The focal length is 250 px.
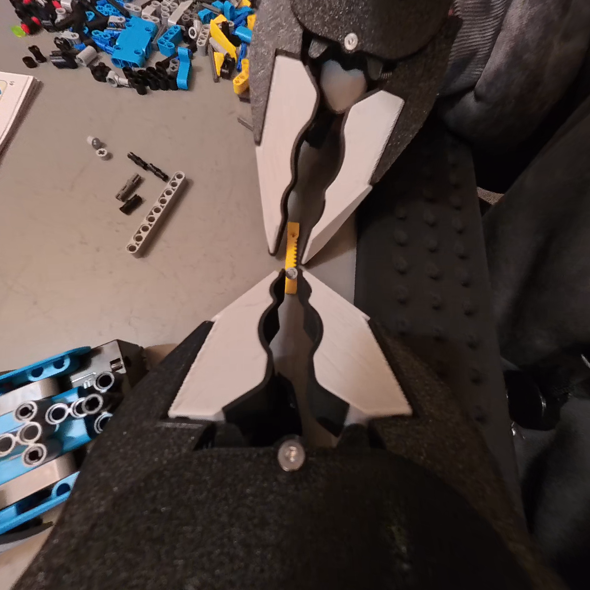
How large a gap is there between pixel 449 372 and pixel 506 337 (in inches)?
2.26

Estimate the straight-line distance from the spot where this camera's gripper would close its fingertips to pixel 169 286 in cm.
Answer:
8.4

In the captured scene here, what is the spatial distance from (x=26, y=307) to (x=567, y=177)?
330mm

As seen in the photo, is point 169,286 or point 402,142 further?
point 169,286

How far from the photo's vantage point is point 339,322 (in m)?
0.094

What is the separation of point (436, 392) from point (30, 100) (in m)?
0.324

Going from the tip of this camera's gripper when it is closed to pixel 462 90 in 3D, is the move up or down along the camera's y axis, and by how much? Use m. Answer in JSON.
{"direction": "up", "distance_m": 0.141}

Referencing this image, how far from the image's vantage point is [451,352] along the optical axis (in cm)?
15.5

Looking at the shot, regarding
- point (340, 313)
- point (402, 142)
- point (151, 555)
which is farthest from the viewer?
point (402, 142)

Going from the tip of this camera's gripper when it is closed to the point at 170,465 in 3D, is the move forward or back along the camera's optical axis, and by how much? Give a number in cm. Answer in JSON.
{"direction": "back", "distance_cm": 10.3}

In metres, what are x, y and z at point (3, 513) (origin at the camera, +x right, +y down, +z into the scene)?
(-0.103, 0.077, 0.087)

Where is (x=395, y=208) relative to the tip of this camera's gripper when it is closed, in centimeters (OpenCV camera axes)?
(7.4, -5.0, 3.2)

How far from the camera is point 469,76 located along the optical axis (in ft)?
0.587

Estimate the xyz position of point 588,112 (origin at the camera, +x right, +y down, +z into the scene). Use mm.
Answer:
(181, -113, 153)

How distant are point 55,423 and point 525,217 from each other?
27.4 cm

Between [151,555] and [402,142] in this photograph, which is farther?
[402,142]

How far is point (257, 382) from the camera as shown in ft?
0.232

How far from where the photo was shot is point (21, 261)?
0.155 m

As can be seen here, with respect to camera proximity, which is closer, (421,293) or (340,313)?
(340,313)

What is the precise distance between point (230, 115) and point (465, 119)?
194mm

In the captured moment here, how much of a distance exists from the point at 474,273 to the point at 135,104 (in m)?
0.297

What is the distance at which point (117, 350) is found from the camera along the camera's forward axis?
118 mm

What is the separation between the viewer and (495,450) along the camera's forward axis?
140 millimetres

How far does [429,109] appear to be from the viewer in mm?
122

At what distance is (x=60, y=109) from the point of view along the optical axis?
192 mm

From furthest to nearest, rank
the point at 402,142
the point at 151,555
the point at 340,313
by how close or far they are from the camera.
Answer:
the point at 402,142 → the point at 340,313 → the point at 151,555

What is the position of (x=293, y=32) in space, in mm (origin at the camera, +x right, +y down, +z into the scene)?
(-1, -124, 116)
